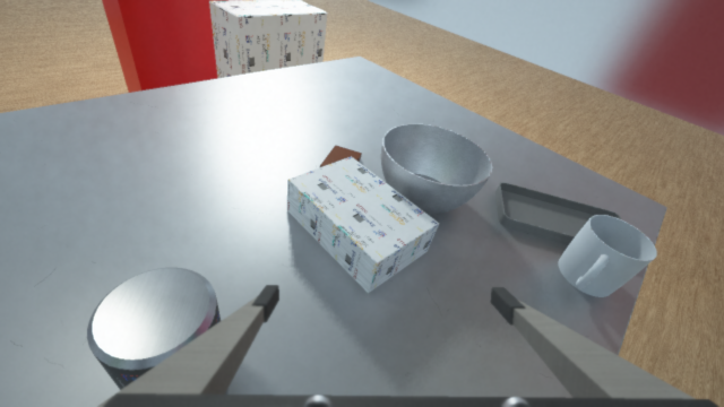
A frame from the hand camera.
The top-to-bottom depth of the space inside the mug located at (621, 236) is 7 centimetres.
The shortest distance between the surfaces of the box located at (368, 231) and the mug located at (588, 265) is 18 centimetres.
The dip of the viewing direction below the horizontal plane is 40°.
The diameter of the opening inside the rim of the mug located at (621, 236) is 8 centimetres.
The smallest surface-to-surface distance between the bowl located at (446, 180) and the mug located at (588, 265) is 13 centimetres.
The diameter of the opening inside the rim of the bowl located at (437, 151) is 16 centimetres.
